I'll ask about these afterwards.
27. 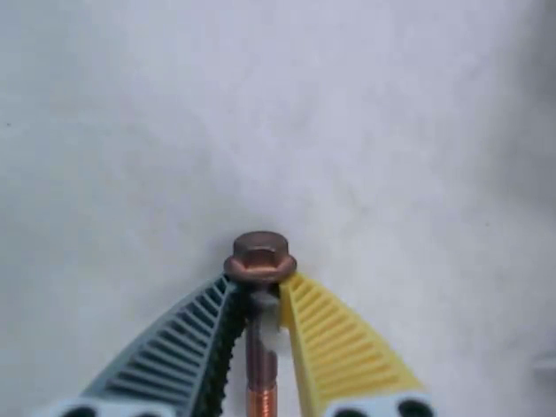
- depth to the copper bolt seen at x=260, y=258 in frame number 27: 11.3 centimetres
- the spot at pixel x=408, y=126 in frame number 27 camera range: 12.0 centimetres
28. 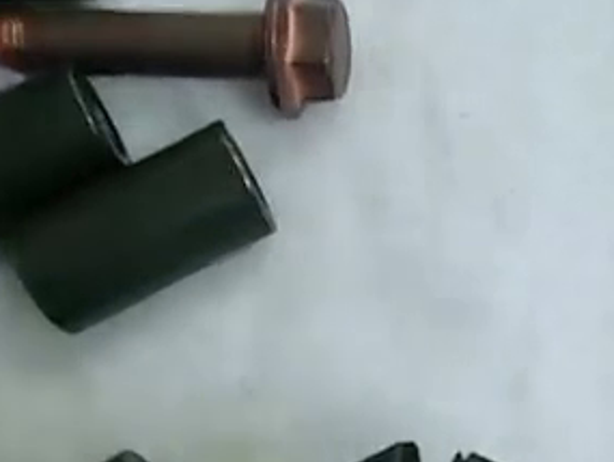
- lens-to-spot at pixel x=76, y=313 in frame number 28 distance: 14.5 centimetres
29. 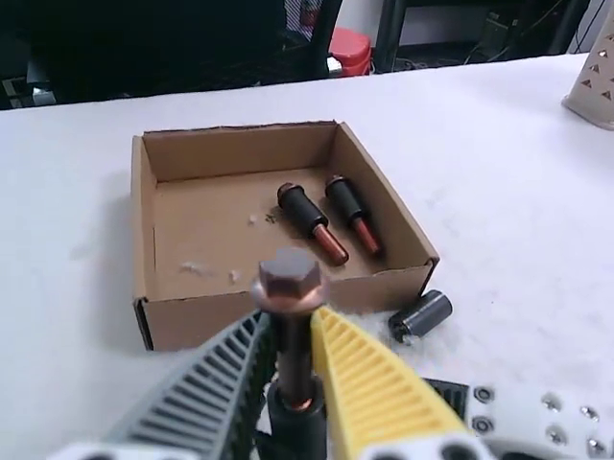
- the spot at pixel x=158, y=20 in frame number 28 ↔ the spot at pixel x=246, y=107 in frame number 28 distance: 1.8 centimetres
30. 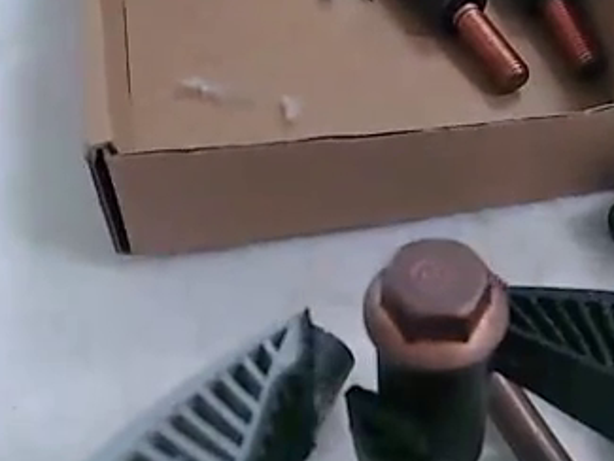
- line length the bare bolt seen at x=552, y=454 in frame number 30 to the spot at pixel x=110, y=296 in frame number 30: 11.1 centimetres
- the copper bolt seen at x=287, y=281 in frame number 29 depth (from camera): 10.7 centimetres
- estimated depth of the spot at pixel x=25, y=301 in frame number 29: 25.1 centimetres
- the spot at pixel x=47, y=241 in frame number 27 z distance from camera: 13.4 centimetres
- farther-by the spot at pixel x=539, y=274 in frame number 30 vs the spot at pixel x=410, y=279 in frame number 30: 10.0 centimetres
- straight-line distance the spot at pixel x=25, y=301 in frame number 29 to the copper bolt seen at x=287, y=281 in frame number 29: 21.5 centimetres
